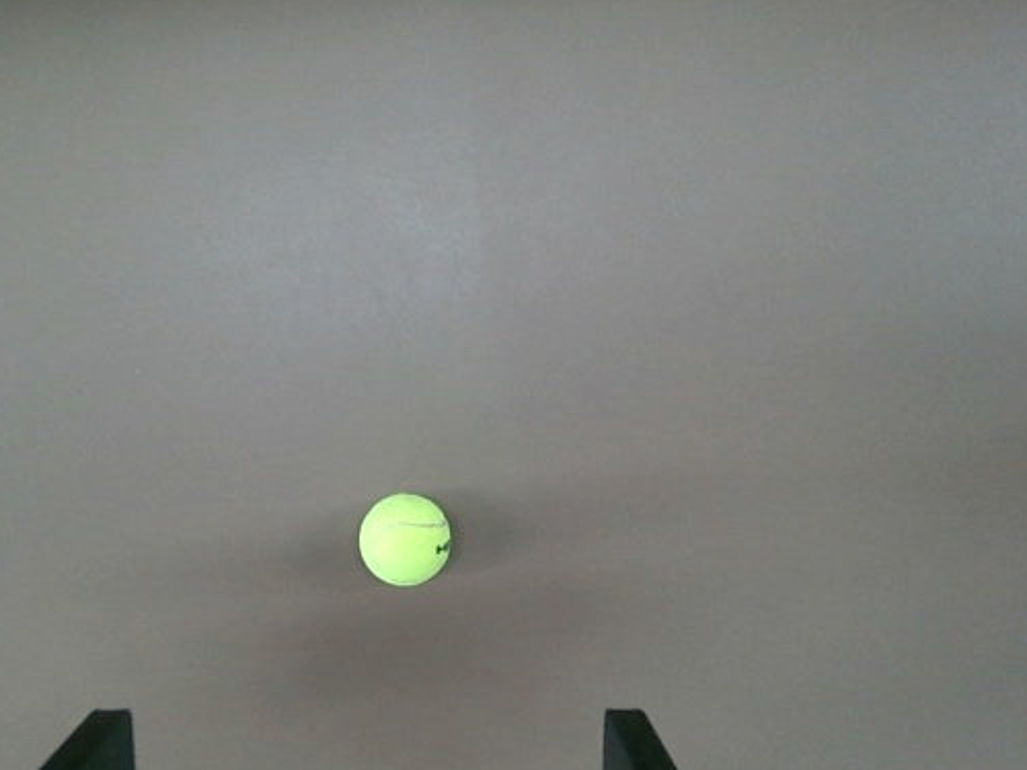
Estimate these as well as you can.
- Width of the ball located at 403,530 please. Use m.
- 0.064 m
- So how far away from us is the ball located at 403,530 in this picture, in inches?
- 21.8 in
